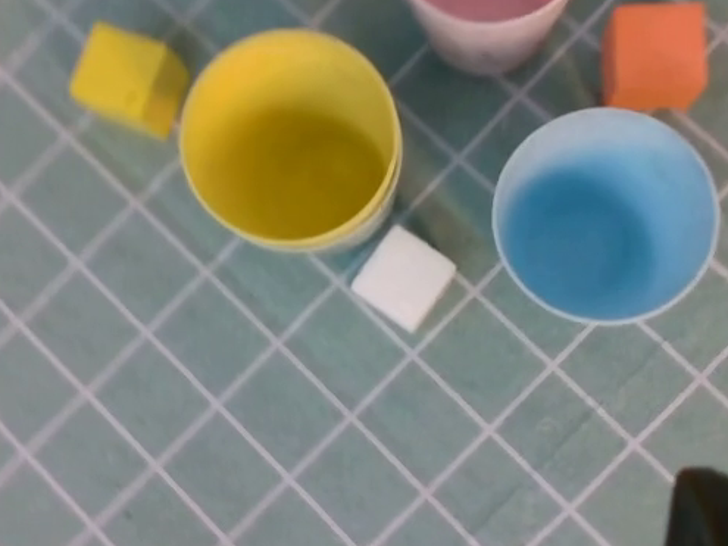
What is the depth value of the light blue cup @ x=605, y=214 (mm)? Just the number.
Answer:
395
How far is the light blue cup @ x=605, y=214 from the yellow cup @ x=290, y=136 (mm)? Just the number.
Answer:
143
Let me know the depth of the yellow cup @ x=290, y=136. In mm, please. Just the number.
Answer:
382
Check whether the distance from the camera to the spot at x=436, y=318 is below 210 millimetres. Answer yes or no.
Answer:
No.
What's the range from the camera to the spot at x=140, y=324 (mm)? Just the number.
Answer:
418
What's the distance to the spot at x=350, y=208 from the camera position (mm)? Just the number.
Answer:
401
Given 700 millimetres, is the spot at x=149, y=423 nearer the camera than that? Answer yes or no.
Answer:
Yes.
